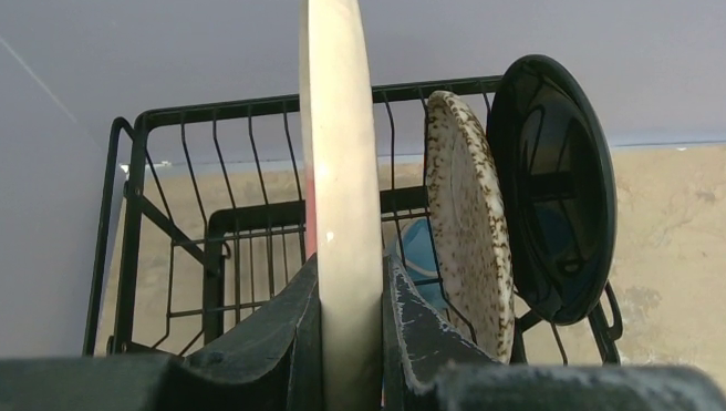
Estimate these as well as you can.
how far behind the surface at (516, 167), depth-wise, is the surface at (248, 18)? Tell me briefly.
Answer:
12.5cm farther.
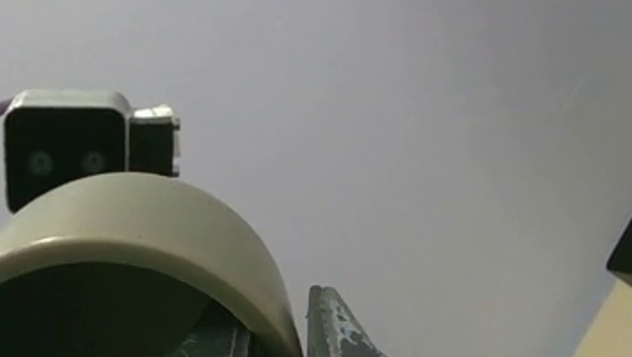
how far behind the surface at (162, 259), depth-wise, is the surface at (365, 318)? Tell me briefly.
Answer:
64.8cm farther.
